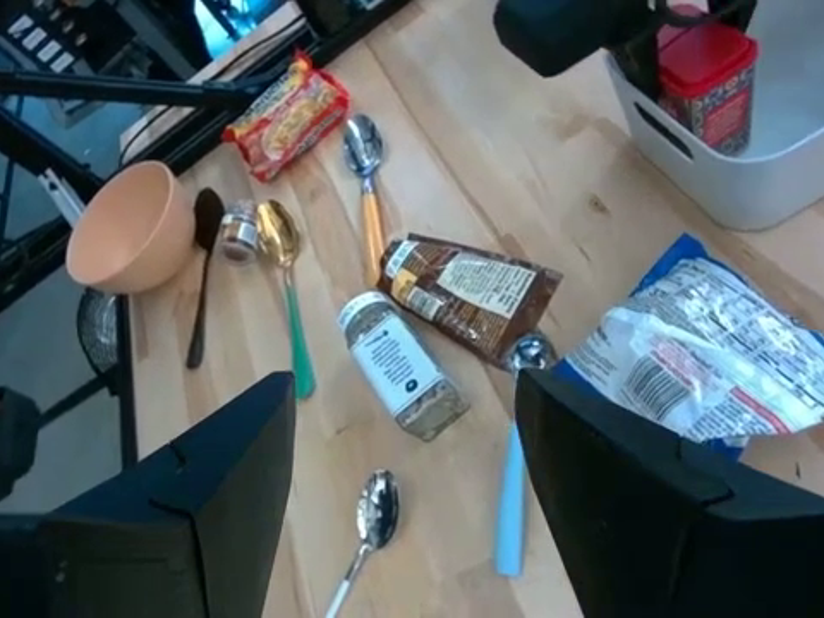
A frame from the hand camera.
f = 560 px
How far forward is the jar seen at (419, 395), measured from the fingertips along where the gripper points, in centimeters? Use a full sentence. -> Counting only the direction the gripper points, the jar seen at (419, 395) is ahead of the jaw tips by 21.7 cm.
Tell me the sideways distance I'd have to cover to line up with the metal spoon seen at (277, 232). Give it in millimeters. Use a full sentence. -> The left/right gap between the gripper fingers and the metal spoon seen at (277, 232) measures 93 mm left.
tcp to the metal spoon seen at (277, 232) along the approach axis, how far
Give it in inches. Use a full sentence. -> In the gripper's forward direction, the gap from the tips to the metal spoon seen at (277, 232) measures 16.4 in.
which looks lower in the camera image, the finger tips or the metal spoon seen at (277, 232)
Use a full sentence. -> In the camera image, the finger tips appear lower than the metal spoon seen at (277, 232).
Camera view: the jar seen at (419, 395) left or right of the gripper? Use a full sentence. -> In this image, the jar seen at (419, 395) sits on the gripper's right.
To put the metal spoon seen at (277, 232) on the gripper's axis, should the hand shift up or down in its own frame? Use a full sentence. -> In gripper coordinates, pointing straight at the metal spoon seen at (277, 232) requires the gripper to move down.
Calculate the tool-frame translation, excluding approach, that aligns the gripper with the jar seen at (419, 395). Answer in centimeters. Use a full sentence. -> The sideways and vertical offset from the gripper's axis to the jar seen at (419, 395) is 2.4 cm right and 12.3 cm down.
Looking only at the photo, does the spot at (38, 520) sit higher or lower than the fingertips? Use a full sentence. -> In the photo, the spot at (38, 520) appears lower than the fingertips.
